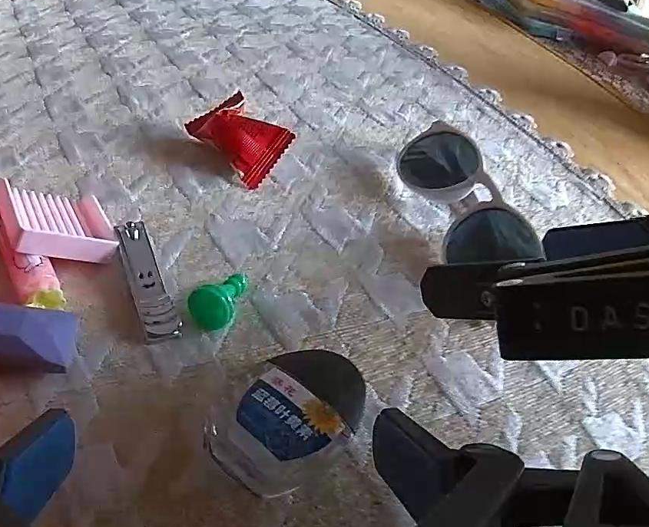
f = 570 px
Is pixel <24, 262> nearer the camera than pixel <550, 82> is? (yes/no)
yes

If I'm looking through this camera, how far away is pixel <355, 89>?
35.9 centimetres

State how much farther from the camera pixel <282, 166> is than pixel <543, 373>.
6.9 centimetres

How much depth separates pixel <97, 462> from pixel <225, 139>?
11.1 centimetres

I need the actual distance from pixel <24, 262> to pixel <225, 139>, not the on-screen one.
11.6 centimetres

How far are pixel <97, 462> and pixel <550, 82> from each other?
44.5 centimetres

